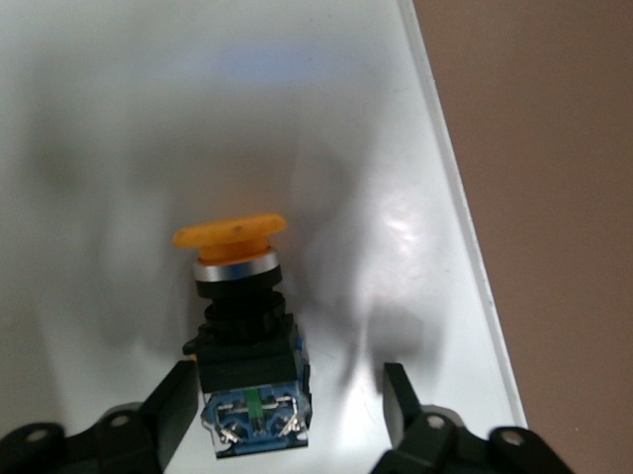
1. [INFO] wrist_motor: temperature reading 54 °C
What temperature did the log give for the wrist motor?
The log gave a wrist motor temperature of 54 °C.
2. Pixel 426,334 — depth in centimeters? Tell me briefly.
15.8 cm, roughly.
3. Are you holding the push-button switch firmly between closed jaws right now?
No, your jaws are open, with a gap between them.
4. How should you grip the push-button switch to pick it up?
Close your jaws gently on the sides of its body, without pressing on the cap.
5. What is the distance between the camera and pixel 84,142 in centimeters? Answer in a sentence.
That's 15.2 cm.
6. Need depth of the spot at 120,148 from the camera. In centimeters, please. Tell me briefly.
Estimated at 15.2 cm.
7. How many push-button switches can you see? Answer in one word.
One
